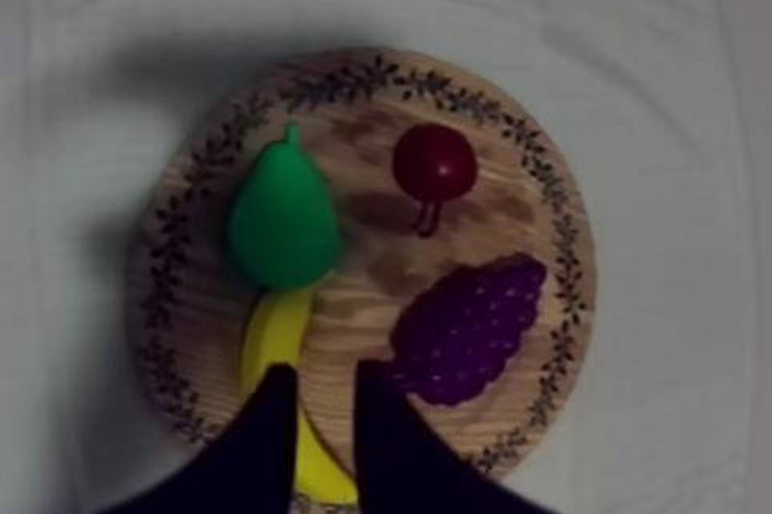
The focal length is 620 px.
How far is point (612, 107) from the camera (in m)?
0.426
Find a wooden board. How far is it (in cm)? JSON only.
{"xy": [357, 93], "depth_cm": 37.2}
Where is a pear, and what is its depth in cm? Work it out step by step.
Location: (285, 247)
Edges: (251, 168), (311, 281)
Apparent size = sqrt((311 - 251)^2 + (281 - 168)^2) = 128 px
True size ≈ 7.0 cm
Depth = focal length * true size / apparent size = 620 * 7.0 / 128 = 33.9 cm
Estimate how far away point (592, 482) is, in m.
0.432
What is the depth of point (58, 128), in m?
0.333
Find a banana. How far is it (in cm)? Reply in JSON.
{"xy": [279, 320], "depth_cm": 33.9}
